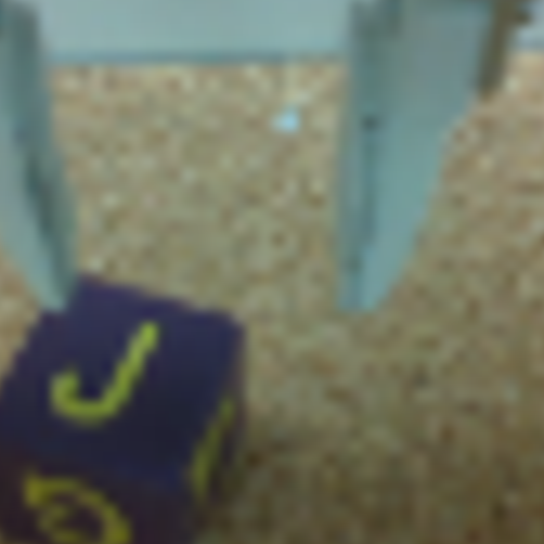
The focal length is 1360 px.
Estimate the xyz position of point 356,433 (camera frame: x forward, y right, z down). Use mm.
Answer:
(256, 16, 30)

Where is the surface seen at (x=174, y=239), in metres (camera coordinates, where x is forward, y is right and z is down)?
(0.286, -0.020, -0.007)

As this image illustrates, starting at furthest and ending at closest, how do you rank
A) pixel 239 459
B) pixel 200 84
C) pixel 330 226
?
pixel 200 84
pixel 330 226
pixel 239 459

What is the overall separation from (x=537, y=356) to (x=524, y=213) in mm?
37

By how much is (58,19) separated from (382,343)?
11.4cm

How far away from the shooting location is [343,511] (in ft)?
0.81

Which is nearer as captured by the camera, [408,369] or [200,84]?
[408,369]

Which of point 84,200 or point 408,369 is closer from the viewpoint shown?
point 408,369

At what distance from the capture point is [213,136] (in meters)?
0.31

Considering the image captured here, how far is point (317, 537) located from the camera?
0.24 meters

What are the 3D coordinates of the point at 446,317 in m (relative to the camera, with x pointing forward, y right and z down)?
(0.273, 0.035, 0.009)

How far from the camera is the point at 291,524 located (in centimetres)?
24.3

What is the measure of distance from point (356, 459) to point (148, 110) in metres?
0.10

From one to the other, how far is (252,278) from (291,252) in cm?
1.1

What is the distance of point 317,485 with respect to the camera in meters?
0.25

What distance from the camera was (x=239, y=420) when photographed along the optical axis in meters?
0.25

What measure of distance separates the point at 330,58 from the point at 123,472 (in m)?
0.14

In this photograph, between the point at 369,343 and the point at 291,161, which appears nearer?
the point at 369,343

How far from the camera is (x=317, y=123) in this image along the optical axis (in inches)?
12.15

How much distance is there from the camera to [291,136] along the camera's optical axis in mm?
306

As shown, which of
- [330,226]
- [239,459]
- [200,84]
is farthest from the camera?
[200,84]

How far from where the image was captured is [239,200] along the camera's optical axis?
293 millimetres

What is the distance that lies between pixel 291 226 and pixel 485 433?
0.06m
